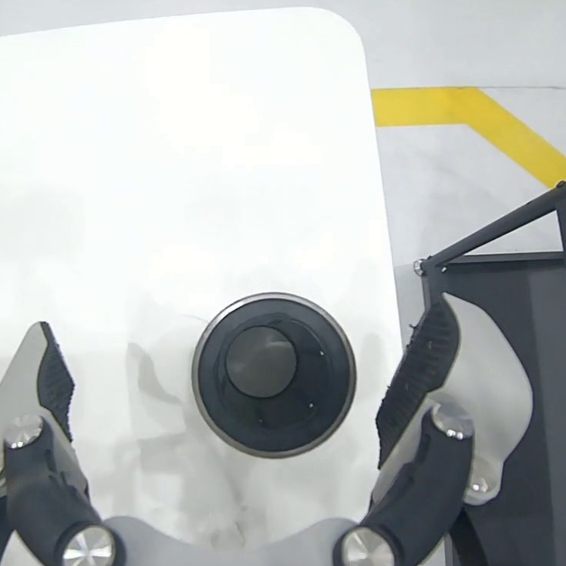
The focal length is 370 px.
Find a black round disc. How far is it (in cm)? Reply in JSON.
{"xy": [274, 386], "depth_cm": 11.6}
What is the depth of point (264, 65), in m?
0.194
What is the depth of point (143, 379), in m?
0.181
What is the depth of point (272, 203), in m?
0.190
